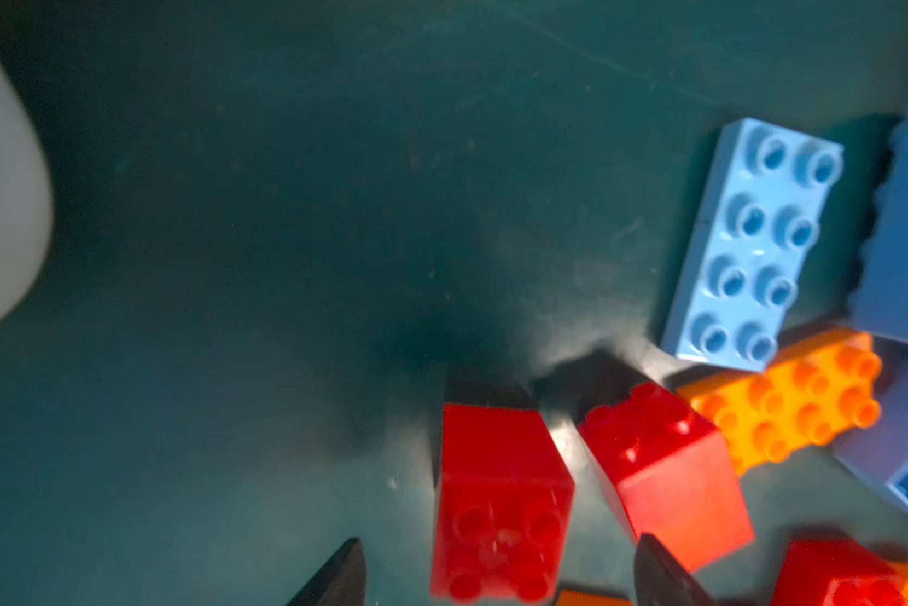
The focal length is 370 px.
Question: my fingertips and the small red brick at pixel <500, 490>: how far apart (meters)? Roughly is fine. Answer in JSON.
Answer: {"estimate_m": 0.02}

